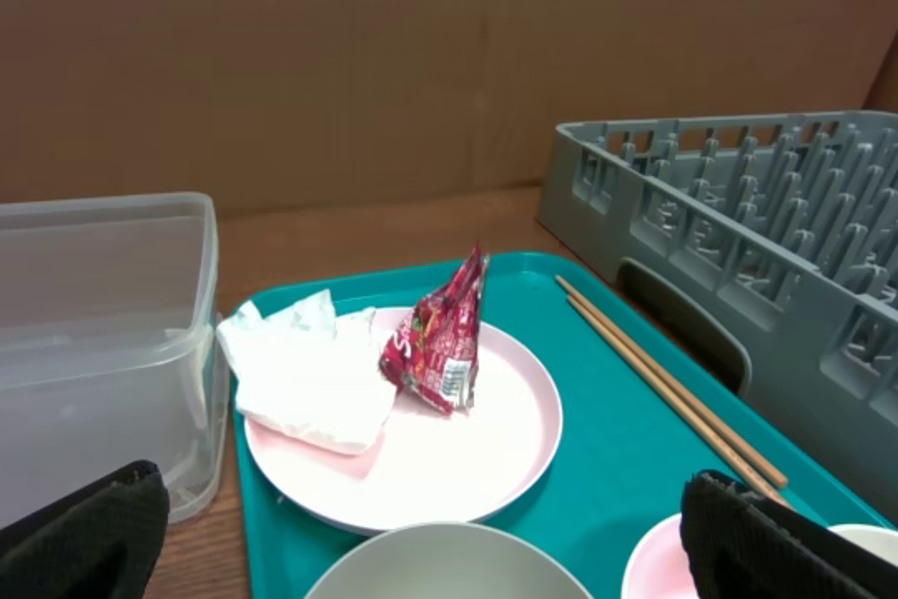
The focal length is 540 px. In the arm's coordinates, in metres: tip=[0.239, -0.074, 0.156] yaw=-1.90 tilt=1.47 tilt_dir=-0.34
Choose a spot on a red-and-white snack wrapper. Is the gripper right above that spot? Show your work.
Red-and-white snack wrapper: pixel (439, 340)
Where the gripper would land: below the image
Offset right in the image ≈ 0.015 m
Offset up in the image ≈ 0.226 m
Image right, in the arm's axes = (cos(yaw), sin(yaw)) = (cos(-1.90), sin(-1.90)) = (-0.323, -0.946)
Image up, in the arm's axes = (-sin(yaw), cos(yaw)) = (0.946, -0.323)
Move = offset right × image right + offset up × image up = 0.015 × (-0.323, -0.946) + 0.226 × (0.946, -0.323) = (0.209, -0.087) m
New position = tip + move = (0.239, -0.074) + (0.209, -0.087) = (0.448, -0.161) m
Length of the move = √(0.209² + (-0.087)²) = 0.226 m
Lined up (within 0.02 m)? 0.226 ≥ 0.02, so no
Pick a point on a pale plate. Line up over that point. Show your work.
Pale plate: pixel (518, 436)
Where the gripper would land: below the image
Offset right in the image ≈ 0.061 m
Offset up in the image ≈ 0.166 m
Image right, in the arm's axes = (cos(yaw), sin(yaw)) = (cos(-1.90), sin(-1.90)) = (-0.323, -0.946)
Image up, in the arm's axes = (-sin(yaw), cos(yaw)) = (0.946, -0.323)
Move = offset right × image right + offset up × image up = 0.061 × (-0.323, -0.946) + 0.166 × (0.946, -0.323) = (0.137, -0.111) m
New position = tip + move = (0.239, -0.074) + (0.137, -0.111) = (0.376, -0.185) m
Length of the move = √(0.137² + (-0.111)²) = 0.176 m
Already lined up (within 0.02 m)? 0.176 ≥ 0.02, so no
